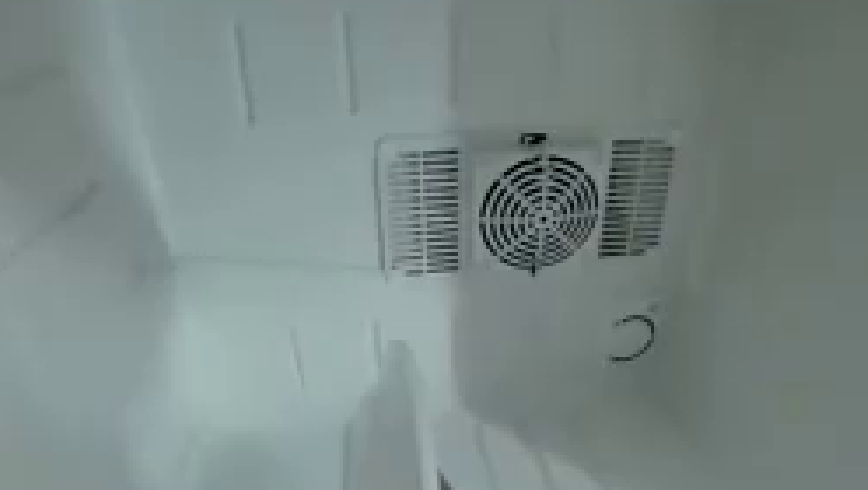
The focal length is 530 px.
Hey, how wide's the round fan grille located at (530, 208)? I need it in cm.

Probably around 8.7 cm.

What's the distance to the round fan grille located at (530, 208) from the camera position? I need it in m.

I'd estimate 0.352 m.

